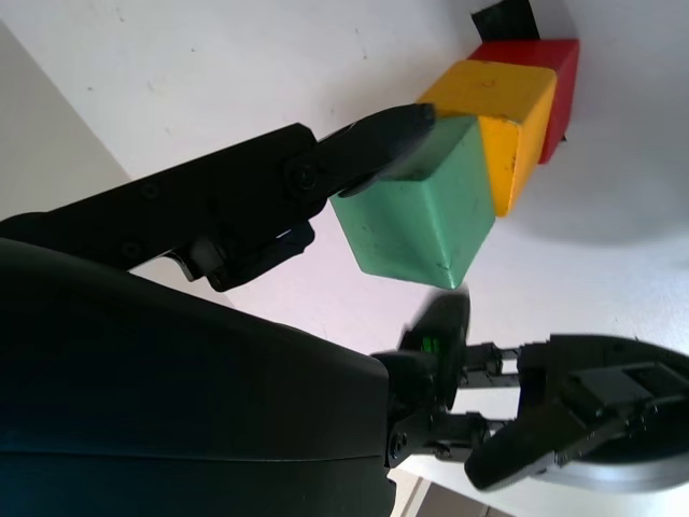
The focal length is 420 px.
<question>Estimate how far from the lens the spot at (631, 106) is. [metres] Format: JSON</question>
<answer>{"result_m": 0.218}</answer>
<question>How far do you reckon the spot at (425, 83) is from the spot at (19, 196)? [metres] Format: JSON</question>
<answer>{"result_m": 0.566}</answer>
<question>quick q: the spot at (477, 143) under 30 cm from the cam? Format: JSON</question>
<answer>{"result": true}</answer>
